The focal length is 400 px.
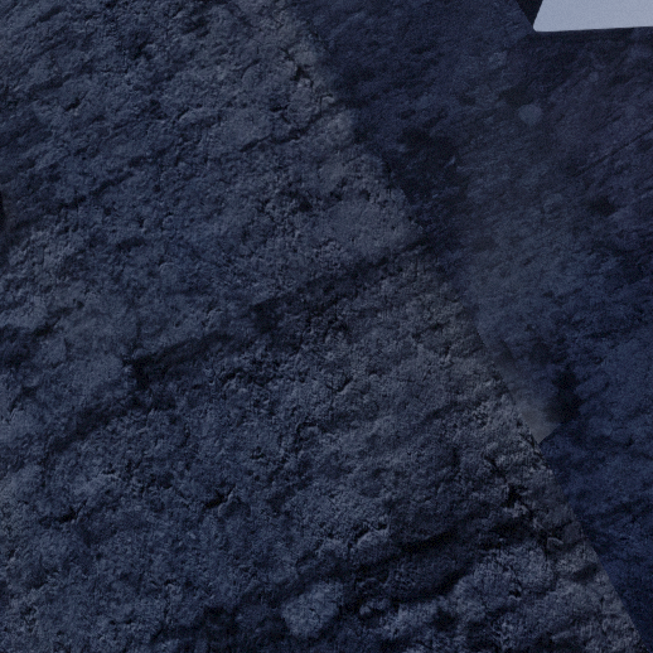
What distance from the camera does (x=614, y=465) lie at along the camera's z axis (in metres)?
3.37

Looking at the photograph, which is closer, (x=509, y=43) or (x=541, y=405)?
(x=541, y=405)

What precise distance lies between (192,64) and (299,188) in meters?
0.77

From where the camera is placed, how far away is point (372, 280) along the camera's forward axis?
1476mm

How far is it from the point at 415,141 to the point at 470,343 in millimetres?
3276

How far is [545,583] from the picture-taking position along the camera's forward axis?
4.18 ft

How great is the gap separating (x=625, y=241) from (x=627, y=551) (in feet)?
8.71

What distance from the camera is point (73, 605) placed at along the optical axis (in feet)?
5.18

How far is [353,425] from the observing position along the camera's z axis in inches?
56.7

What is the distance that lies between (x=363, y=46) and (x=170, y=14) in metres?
3.14

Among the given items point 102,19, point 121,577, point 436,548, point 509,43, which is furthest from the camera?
point 509,43

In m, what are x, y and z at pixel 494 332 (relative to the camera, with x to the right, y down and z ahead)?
(1.58, 0.05, 3.66)

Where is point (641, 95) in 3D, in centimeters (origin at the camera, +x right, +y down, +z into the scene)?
(266, -195, 312)

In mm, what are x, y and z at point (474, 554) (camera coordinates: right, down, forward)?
(487, 737, 1325)

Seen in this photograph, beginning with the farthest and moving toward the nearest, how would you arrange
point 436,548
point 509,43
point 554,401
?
point 509,43 → point 554,401 → point 436,548

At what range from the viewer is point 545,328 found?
357cm

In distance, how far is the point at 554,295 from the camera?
3580 mm

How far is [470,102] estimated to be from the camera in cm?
389

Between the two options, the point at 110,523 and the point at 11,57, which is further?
the point at 11,57

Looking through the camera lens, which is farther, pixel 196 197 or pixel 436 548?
pixel 196 197

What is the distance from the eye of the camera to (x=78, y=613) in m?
1.57

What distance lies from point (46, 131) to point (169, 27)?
715 mm

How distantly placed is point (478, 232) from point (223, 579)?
135 inches
